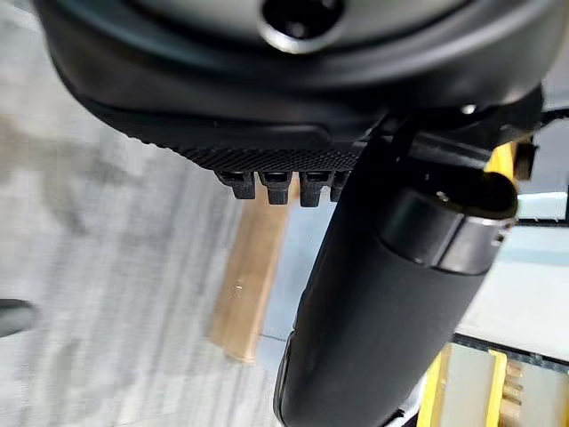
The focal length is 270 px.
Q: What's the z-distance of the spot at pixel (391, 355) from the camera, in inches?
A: 2.8 in
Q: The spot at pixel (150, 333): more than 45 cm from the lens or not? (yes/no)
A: Yes
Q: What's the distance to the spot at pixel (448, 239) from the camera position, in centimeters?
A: 5.4 cm
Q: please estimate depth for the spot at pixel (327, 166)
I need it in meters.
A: 0.093 m
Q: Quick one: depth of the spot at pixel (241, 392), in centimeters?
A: 94.9 cm
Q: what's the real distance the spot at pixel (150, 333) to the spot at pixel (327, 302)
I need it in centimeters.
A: 77.8 cm
